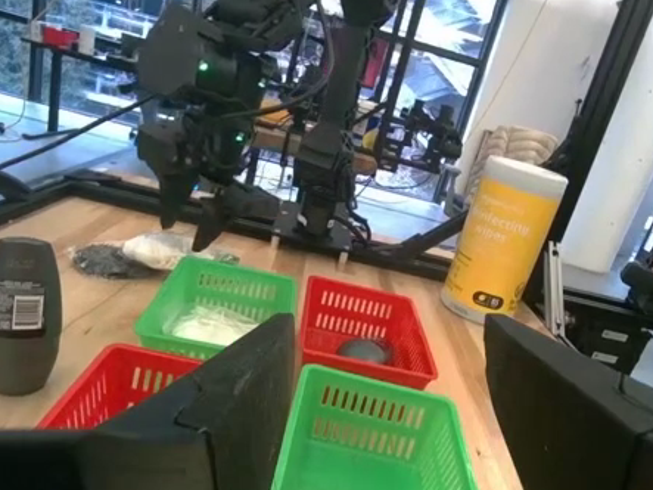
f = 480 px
The camera is separated from the spot at pixel (637, 132) by 3.88 m.
For the spot at pixel (553, 30) versus the spot at pixel (557, 188), closer to the camera is the spot at pixel (557, 188).
From where the picture was taken, the spot at pixel (597, 222) is about 4.10 m away.
Comparing the spot at pixel (55, 326) and the spot at pixel (316, 208), the more distant object is the spot at pixel (316, 208).
The vector from the spot at pixel (316, 208) to the spot at pixel (557, 188) has a length of 0.34 m.
The 3D distance between the spot at pixel (584, 50) and the spot at pixel (553, 30) comes to 0.31 m.
